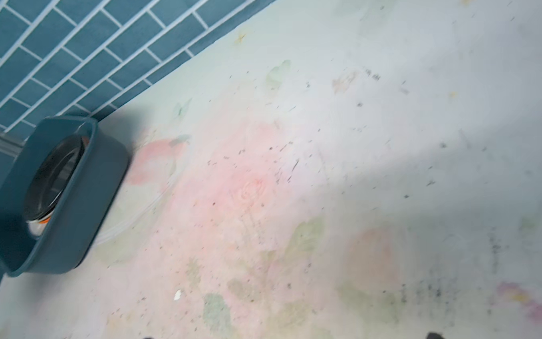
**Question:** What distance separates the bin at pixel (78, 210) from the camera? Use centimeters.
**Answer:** It's roughly 42 cm from the lens.

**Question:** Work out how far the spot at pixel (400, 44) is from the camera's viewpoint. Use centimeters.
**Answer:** Estimated at 28 cm.

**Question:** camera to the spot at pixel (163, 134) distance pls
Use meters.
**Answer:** It's about 0.48 m away.

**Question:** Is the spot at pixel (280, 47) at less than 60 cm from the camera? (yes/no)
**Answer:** Yes

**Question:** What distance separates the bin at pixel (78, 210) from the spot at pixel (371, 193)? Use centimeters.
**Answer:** About 42 cm apart.

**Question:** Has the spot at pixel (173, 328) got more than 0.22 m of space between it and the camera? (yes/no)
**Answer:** Yes

